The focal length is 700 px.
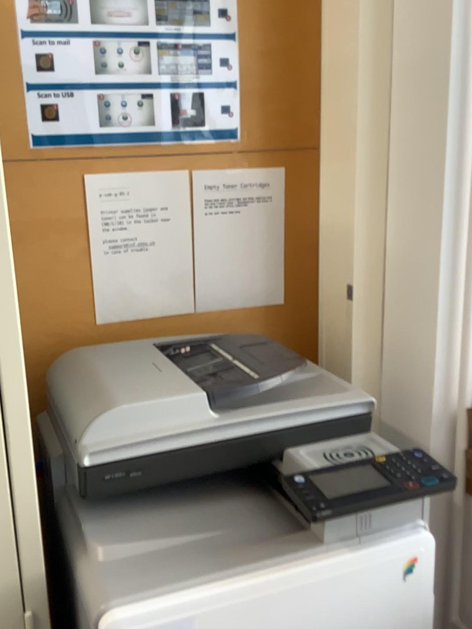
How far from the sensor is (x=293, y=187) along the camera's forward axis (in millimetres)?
1464

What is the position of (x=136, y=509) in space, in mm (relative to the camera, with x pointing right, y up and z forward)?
(-151, -295, 1046)

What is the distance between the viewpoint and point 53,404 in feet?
3.63

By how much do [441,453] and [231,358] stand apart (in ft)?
1.48

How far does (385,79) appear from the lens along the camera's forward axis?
48.9 inches

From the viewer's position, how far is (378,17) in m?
1.23

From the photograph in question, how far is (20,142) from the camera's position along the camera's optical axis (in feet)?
4.15

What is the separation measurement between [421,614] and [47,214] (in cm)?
93

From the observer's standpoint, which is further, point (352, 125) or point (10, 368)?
point (352, 125)

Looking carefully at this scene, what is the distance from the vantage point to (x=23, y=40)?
123cm

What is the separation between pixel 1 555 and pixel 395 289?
31.8 inches

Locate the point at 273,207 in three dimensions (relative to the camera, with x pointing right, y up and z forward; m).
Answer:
(0.08, 0.23, 1.49)

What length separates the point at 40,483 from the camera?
1.10 metres

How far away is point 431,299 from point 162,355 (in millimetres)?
482

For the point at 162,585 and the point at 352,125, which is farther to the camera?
the point at 352,125

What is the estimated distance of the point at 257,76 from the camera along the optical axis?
142 centimetres

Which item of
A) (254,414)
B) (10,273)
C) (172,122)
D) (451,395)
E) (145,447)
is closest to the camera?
(10,273)

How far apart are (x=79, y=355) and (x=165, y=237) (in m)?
0.35

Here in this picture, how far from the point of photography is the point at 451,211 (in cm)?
117

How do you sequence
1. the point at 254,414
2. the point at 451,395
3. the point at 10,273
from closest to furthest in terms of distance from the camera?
the point at 10,273 < the point at 254,414 < the point at 451,395

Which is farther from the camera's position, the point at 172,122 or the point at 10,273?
the point at 172,122

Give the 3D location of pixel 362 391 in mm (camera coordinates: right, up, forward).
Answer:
(241, -147, 1340)

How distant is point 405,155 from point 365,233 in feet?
0.52
